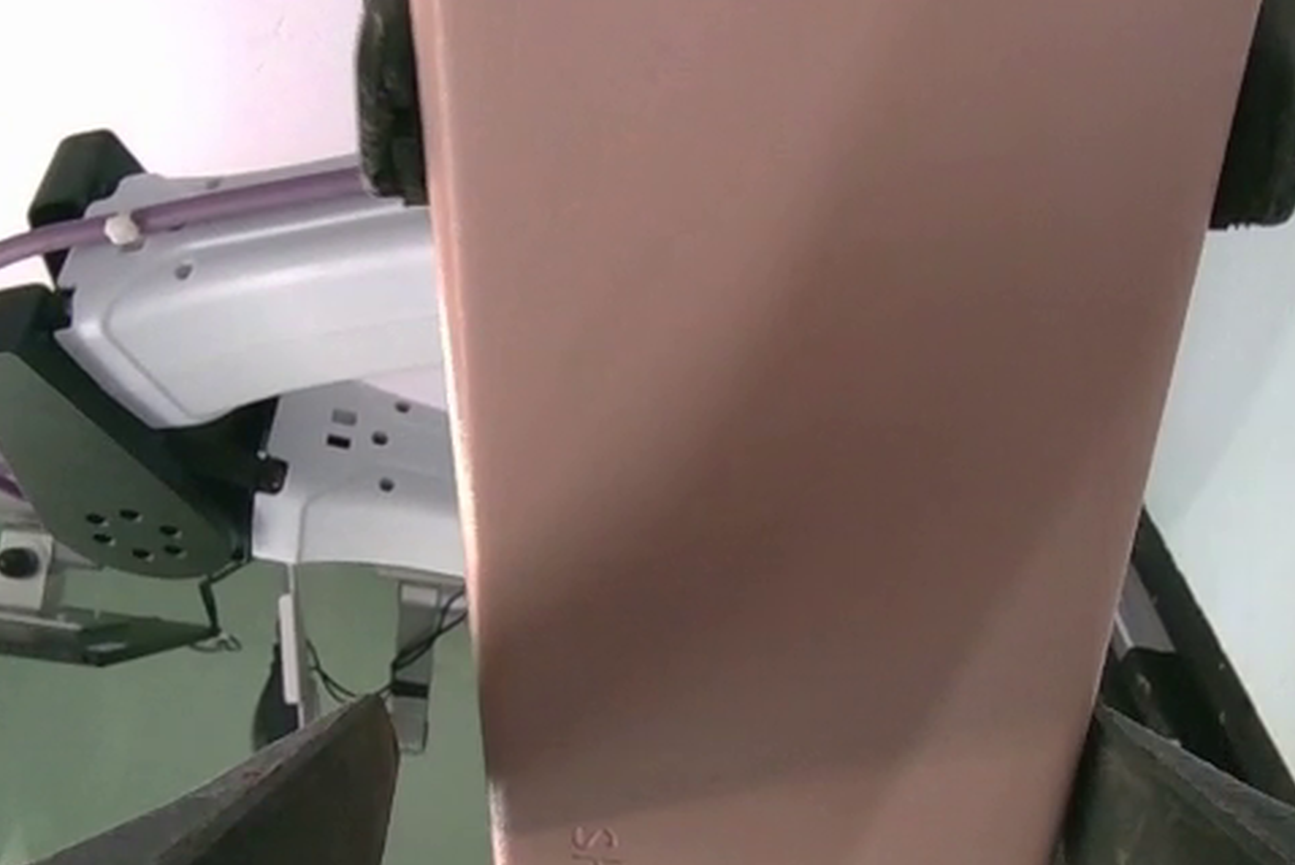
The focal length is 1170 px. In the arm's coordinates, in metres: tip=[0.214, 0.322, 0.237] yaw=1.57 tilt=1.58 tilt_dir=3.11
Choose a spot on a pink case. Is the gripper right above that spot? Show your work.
Pink case: pixel (822, 161)
Where the gripper would land: right of the image
Offset right in the image ≈ 0.074 m, after correcting for the viewing angle (in raw pixels, the point is left of the landing spot)
Offset up in the image ≈ 0.004 m
Image right, in the arm's axes = (cos(yaw), sin(yaw)) = (cos(1.57), sin(1.57)) = (0.001, 1.000)
Image up, in the arm's axes = (-sin(yaw), cos(yaw)) = (-1.000, 0.001)
Move = offset right · image right + offset up · image up = 0.074 · (0.001, 1.000) + 0.004 · (-1.000, 0.001) = (-0.004, 0.074) m
Target = tip + move = (0.214, 0.322) + (-0.004, 0.074) = (0.210, 0.396) m
Length of the move = √((-0.004)² + 0.074²) = 0.074 m
Lined up (within 0.02 m)? 0.074 ≥ 0.02, so no
